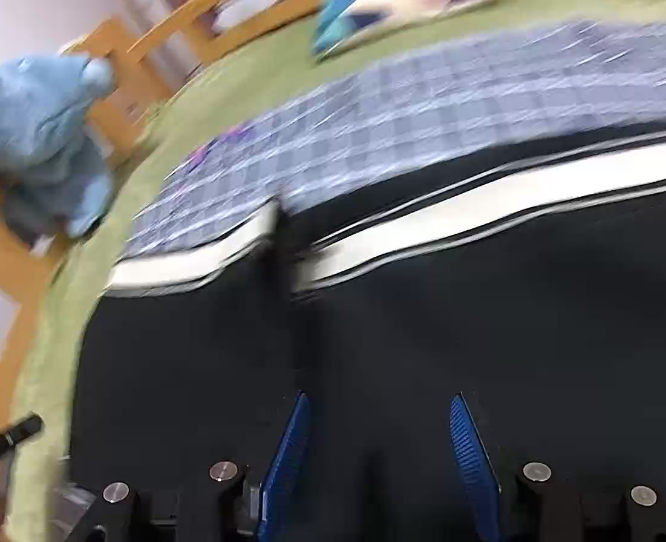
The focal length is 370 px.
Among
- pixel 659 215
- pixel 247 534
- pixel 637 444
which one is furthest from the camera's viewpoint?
pixel 659 215

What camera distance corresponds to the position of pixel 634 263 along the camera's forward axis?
137 millimetres

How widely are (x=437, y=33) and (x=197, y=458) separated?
0.59 metres

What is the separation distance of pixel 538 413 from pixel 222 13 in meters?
2.09

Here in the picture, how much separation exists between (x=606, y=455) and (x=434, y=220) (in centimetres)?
16.4

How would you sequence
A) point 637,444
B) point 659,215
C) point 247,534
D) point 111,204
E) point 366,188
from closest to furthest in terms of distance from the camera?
point 247,534 < point 637,444 < point 659,215 < point 366,188 < point 111,204

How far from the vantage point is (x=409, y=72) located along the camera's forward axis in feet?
1.31

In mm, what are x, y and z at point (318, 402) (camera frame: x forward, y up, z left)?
(186, -68, 9)

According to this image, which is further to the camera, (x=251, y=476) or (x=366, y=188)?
(x=366, y=188)

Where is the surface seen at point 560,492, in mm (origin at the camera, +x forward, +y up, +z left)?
(55, -44, -45)

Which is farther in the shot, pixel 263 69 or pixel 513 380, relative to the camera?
pixel 263 69

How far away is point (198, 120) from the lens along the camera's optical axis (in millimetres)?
701

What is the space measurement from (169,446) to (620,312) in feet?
0.91

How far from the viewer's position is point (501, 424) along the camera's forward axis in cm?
13.8

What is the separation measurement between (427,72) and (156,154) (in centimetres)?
59.3

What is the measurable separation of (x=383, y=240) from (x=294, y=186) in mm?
132

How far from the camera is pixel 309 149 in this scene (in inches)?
14.15

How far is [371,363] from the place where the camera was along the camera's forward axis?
18.6cm

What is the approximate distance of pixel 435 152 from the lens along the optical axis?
0.28 m

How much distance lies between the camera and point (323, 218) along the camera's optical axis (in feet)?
0.92

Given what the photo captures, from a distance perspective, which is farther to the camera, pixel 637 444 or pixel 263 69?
pixel 263 69

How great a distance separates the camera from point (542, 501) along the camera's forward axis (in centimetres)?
5.4

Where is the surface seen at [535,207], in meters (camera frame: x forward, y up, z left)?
(0.187, 0.038, -0.112)
